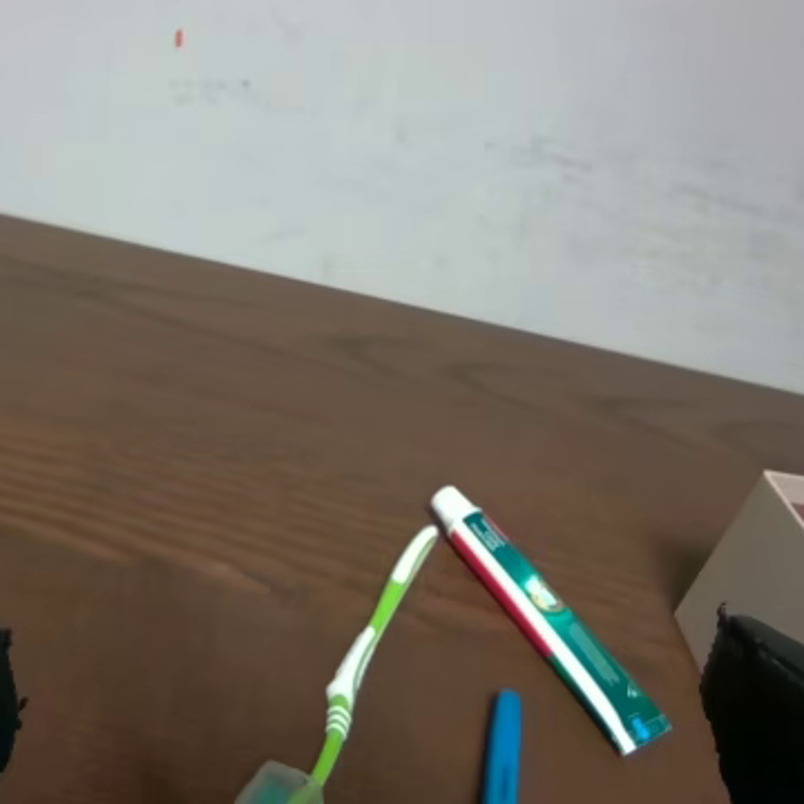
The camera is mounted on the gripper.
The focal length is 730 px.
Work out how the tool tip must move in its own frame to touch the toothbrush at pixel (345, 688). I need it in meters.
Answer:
0.001 left, 0.148 down, 0.130 forward
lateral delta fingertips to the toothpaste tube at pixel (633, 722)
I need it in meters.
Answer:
0.115 right
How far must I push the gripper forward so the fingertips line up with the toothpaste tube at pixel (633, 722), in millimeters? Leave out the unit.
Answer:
133
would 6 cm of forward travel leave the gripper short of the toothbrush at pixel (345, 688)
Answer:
yes
